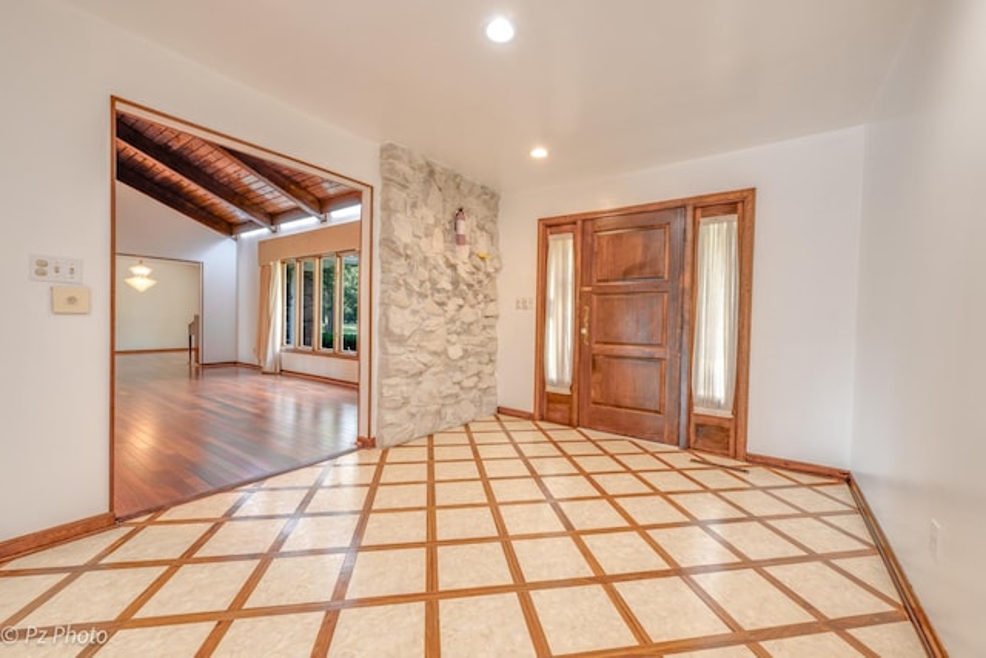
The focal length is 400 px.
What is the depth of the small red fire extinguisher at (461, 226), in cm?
377.0
